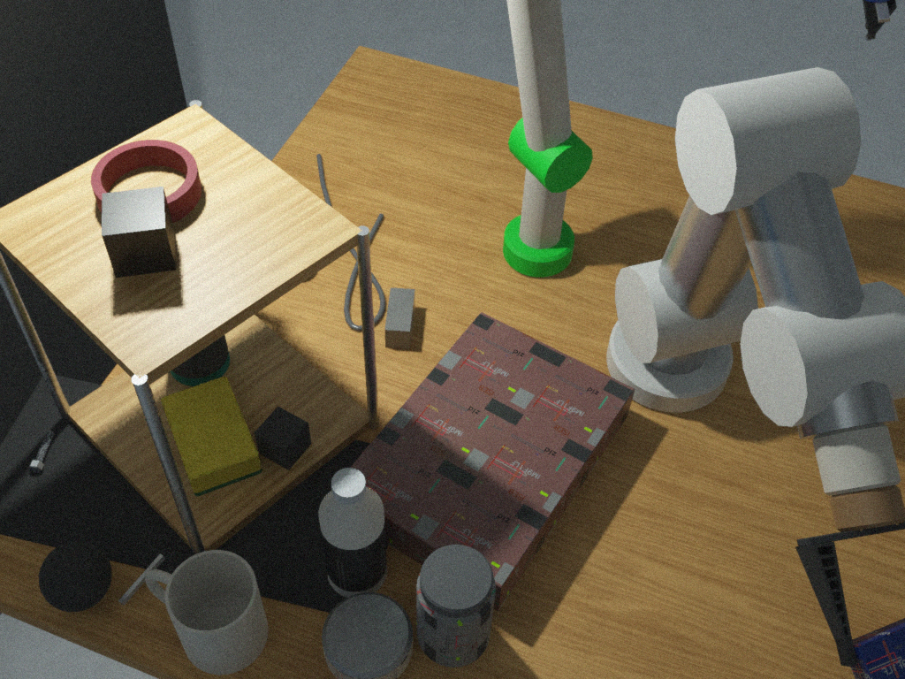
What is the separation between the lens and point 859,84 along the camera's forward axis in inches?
110.45

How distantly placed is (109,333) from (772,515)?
2.286 ft

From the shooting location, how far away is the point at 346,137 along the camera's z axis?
147.6cm

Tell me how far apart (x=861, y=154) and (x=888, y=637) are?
6.584 ft

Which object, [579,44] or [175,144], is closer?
[175,144]

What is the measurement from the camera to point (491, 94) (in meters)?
1.545

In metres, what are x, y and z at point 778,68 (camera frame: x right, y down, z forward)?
(0.885, -0.736, 2.841)

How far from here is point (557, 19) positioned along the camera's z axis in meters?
1.030

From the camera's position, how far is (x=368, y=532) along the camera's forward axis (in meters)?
0.946

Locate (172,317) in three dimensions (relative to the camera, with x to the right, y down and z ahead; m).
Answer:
(-0.230, -0.018, 0.861)

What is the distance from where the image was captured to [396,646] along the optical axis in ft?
3.179

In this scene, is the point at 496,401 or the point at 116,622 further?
the point at 496,401

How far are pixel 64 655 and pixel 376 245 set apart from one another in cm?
95.4

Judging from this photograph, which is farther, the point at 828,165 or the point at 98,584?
the point at 98,584

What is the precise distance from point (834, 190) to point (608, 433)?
561 millimetres

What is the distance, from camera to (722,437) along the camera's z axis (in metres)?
1.169

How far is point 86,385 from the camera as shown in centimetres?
119.1
